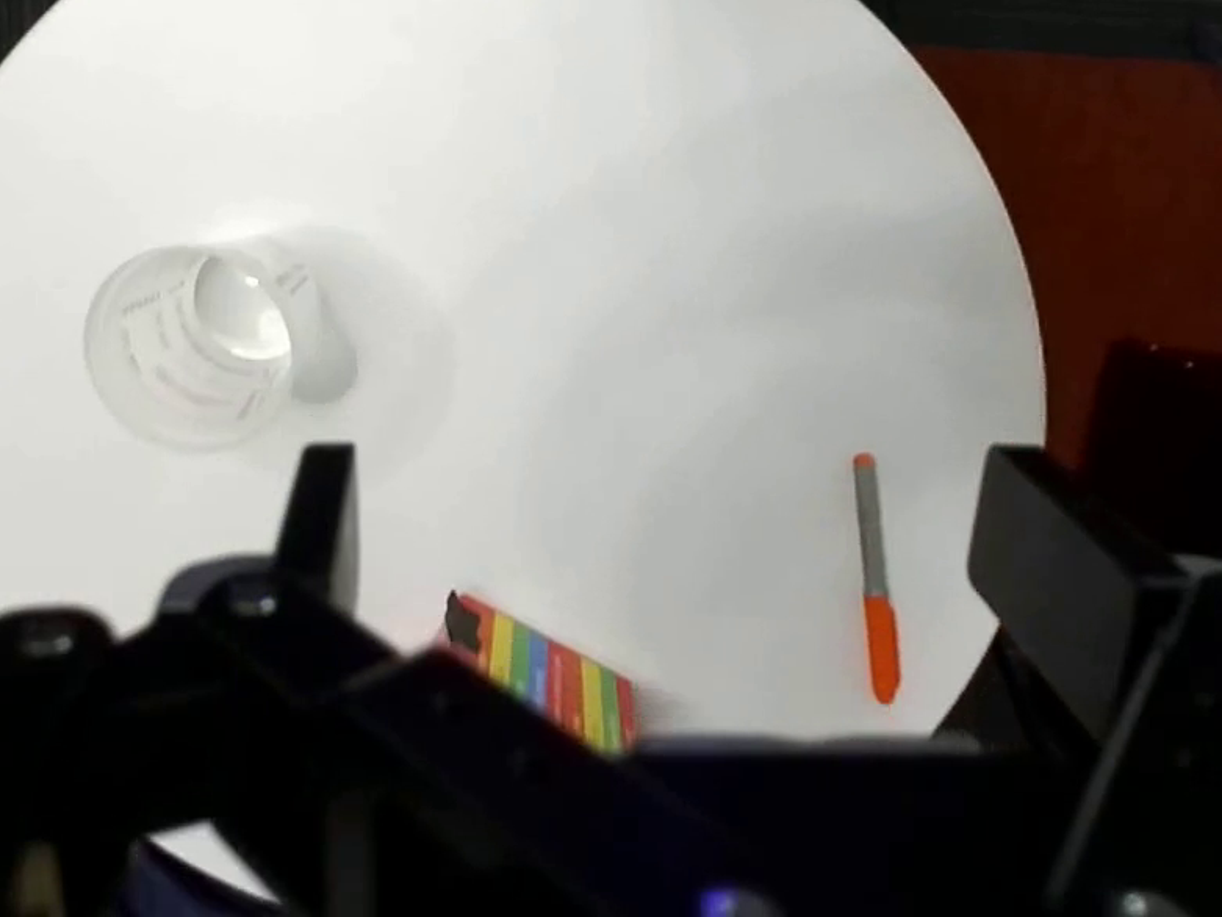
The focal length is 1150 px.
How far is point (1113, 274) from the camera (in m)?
1.288
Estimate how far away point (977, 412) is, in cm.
57.9
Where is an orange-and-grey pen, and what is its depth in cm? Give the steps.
Pixel: (880, 622)
Endpoints: (863, 452), (888, 703)
Size in pixels = √((888 - 863)² + (703 - 452)²) = 252 px
Physical size ≈ 13.8 cm
Depth = focal length · physical size / size in pixels = 1150 · 13.8 / 252 = 63.0 cm
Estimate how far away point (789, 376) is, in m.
0.580
